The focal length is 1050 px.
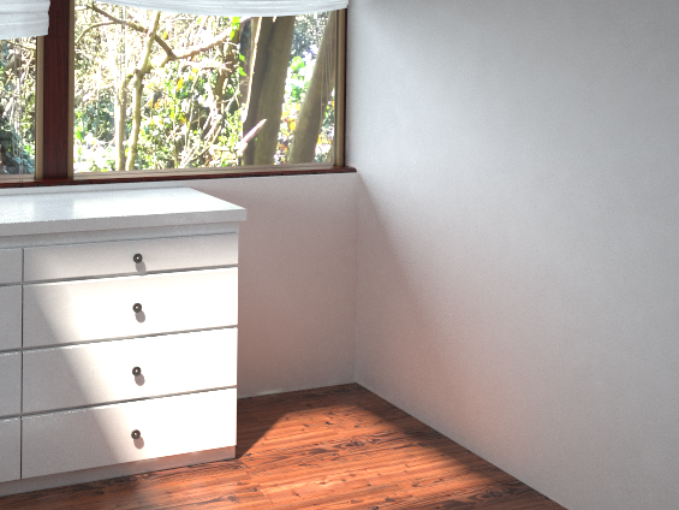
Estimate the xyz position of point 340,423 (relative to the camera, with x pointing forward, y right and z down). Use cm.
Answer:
(423, 0, 63)

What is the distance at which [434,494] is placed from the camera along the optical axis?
365cm

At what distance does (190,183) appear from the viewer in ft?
13.7

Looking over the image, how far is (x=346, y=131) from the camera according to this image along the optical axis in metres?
4.61

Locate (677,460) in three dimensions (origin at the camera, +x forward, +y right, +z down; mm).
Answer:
(3164, 926, 547)

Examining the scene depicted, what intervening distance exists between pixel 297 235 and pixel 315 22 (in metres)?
0.91

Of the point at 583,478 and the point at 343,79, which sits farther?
the point at 343,79

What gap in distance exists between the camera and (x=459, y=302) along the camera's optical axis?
3.99 meters

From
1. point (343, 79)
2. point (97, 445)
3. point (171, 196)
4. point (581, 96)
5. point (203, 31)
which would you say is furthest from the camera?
point (343, 79)

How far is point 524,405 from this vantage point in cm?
373

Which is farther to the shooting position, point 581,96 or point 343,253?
point 343,253

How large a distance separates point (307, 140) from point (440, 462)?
1434mm

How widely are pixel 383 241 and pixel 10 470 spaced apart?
174cm

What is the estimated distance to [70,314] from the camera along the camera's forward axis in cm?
343

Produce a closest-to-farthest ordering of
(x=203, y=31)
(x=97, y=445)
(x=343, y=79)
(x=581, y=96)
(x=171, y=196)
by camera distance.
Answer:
1. (x=581, y=96)
2. (x=97, y=445)
3. (x=171, y=196)
4. (x=203, y=31)
5. (x=343, y=79)

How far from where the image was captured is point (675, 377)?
312 centimetres

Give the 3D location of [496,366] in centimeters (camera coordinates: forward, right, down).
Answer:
(384, 54, 37)

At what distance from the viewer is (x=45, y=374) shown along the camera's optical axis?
135 inches

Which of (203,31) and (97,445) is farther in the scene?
(203,31)

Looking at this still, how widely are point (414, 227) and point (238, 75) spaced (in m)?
0.96

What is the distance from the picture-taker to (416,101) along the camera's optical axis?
411 centimetres

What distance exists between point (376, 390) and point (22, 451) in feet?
5.34

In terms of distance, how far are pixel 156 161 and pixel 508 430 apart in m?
1.66
